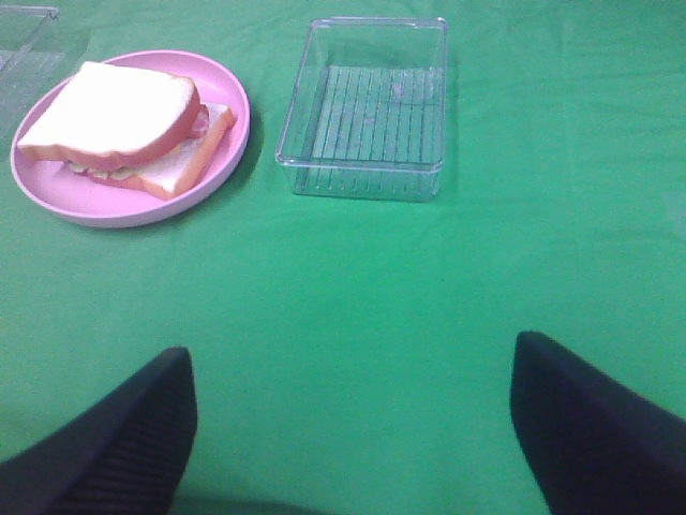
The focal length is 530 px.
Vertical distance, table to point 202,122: 3.0 cm
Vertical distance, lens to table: 34.9 cm
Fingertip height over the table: 23.1 cm
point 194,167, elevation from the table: 1.6 cm
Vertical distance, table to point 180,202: 2.2 cm
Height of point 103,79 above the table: 5.3 cm
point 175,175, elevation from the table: 2.3 cm
